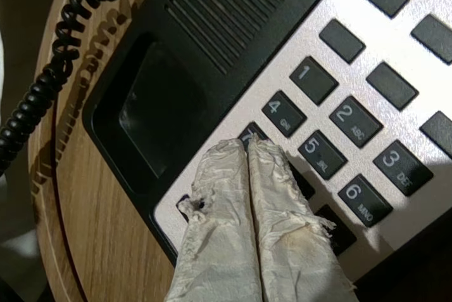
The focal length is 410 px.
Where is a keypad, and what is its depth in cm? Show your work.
Position in the image: (322, 155)
Edges: (307, 139), (336, 171)
Size in pixels = sqrt((336 - 307)**2 + (171 - 139)**2) = 43 px
Real size ~ 1.5 cm
Depth = focal length * real size / size in pixels = 410 * 1.5 / 43 = 14.3 cm
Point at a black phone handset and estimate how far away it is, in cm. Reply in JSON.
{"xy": [12, 134], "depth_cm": 27.2}
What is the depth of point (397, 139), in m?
0.125
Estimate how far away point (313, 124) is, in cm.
14.2
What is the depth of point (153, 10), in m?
0.185
